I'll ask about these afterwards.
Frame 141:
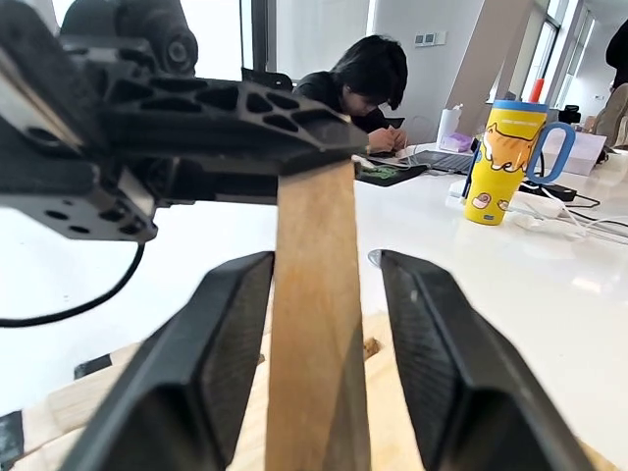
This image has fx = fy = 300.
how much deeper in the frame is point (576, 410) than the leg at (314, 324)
12.2 centimeters
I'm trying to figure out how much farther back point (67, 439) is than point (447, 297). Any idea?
8.6 centimeters
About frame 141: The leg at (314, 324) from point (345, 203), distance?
4.3 centimeters
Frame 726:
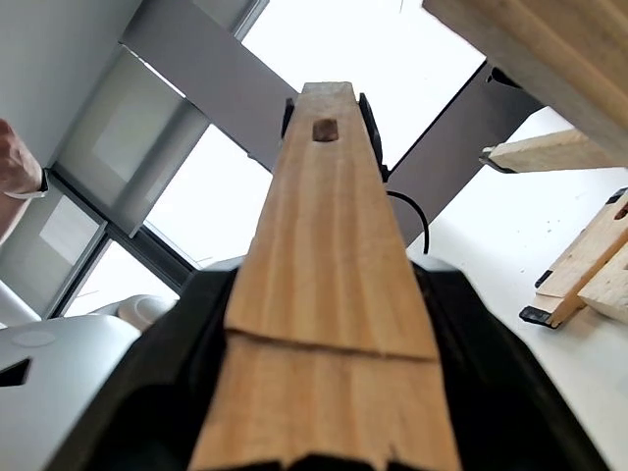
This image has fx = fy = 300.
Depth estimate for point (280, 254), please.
8.0 centimeters
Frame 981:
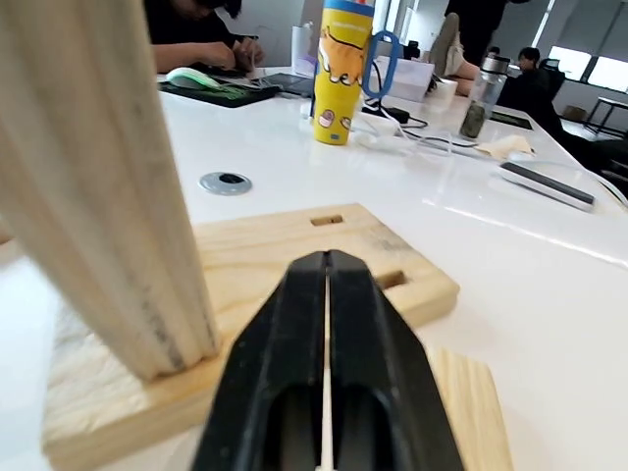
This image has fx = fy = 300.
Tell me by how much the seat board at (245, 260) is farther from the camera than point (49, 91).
14.9 centimeters
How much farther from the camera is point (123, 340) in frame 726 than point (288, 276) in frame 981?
12.8 centimeters
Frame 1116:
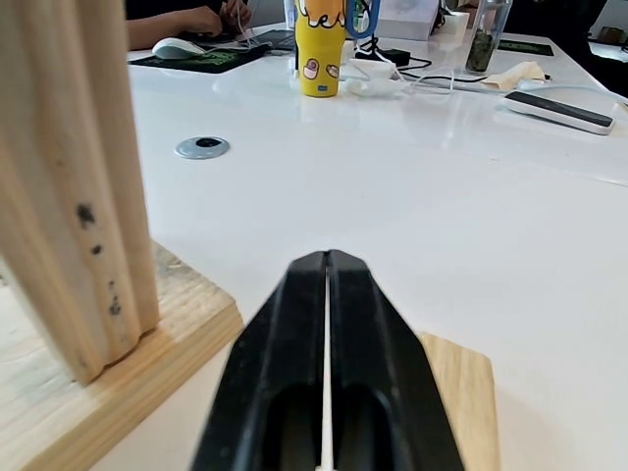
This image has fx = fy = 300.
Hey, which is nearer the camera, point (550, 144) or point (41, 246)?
point (41, 246)
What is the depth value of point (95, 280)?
8.9 centimeters
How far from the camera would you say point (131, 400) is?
12.0 centimeters
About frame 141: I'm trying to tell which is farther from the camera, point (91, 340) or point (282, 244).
point (91, 340)
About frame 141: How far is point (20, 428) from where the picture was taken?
15.4 centimeters
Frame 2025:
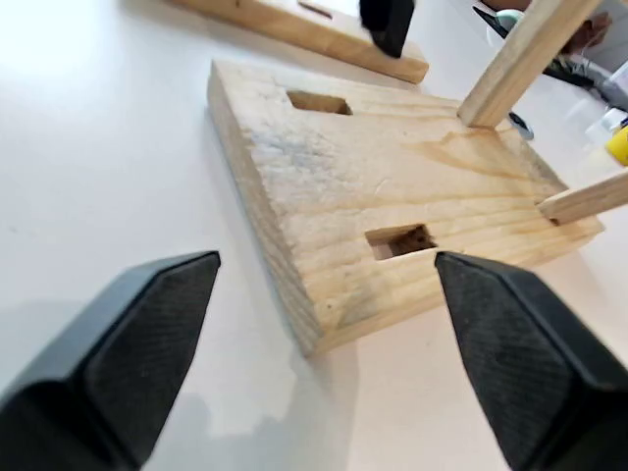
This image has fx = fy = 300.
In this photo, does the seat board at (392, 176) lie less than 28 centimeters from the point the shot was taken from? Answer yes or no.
yes
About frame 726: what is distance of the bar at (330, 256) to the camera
7.9 centimeters
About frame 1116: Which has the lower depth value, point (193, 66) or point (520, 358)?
point (520, 358)
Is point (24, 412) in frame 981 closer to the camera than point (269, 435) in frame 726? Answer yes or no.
no
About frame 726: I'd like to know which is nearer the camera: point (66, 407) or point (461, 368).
point (461, 368)
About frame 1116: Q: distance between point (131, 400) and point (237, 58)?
84.3 centimeters
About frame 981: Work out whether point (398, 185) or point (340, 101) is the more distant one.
point (340, 101)
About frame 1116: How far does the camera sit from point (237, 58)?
75.1 centimeters
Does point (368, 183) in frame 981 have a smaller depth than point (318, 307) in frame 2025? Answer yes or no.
no
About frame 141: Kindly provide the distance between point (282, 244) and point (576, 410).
25.8 centimeters
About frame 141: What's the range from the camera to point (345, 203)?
10.4 centimeters
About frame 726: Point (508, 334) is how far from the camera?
6.2 centimeters
